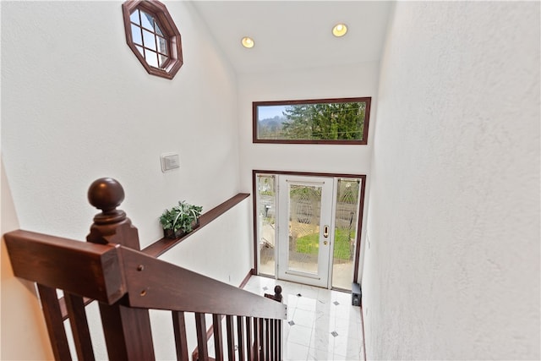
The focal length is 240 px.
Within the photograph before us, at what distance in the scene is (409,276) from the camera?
109cm

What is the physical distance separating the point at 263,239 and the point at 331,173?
67.2 inches

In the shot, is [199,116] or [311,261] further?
[311,261]

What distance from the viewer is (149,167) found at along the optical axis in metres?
2.11

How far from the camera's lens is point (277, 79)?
3404mm

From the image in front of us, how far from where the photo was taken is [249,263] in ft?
13.9

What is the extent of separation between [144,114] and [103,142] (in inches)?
18.1

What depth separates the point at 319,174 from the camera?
350cm

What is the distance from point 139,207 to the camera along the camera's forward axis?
204 cm

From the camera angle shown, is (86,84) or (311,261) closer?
(86,84)

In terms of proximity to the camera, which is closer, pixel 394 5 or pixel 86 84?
pixel 86 84

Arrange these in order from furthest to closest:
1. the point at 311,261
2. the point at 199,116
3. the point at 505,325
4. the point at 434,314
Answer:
the point at 311,261, the point at 199,116, the point at 434,314, the point at 505,325

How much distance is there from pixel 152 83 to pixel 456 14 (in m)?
2.17

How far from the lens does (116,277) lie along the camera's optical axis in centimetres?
42

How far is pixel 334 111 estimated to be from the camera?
10.9 ft

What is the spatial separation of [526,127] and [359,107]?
2.99 metres

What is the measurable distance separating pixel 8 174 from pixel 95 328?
3.62ft

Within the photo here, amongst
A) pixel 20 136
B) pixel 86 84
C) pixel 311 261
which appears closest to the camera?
pixel 20 136

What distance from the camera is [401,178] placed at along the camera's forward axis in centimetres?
137

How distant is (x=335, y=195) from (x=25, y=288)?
3.43m

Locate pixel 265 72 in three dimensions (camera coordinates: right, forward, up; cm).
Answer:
(-8, 342, 157)

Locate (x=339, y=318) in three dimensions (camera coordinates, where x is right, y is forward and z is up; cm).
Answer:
(99, 338, -198)

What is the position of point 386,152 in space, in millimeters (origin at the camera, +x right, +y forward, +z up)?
(965, 1952, 232)
